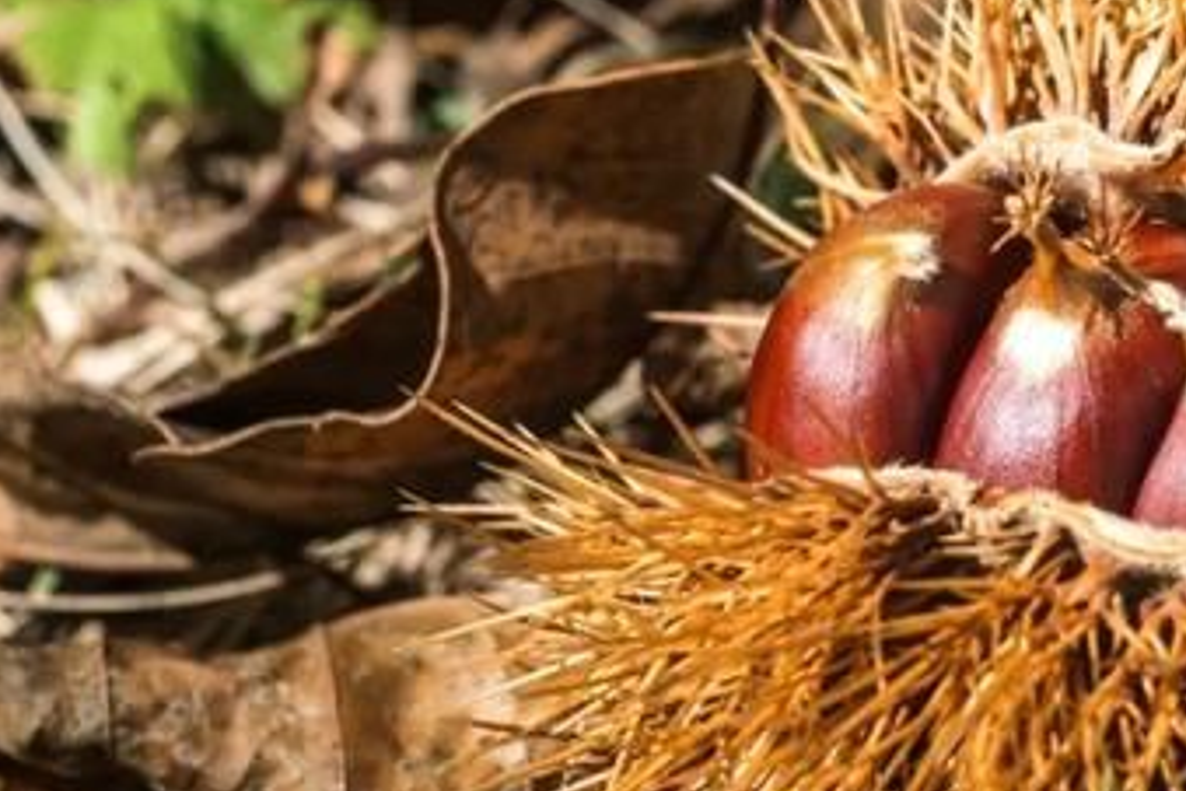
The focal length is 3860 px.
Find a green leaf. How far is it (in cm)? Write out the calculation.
Pixel: (166, 50)
Edges: (19, 61), (372, 33)
Apparent size = sqrt((372 - 19)^2 + (61 - 33)^2) = 354 px
Actual size ≈ 3.7 cm
Distance from the camera = focal length * actual size / apparent size = 3860 * 3.7 / 354 = 40.3 cm
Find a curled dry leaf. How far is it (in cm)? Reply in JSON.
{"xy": [225, 719], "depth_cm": 31.7}
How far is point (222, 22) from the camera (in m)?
0.41
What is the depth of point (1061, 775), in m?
0.27
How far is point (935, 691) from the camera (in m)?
0.27
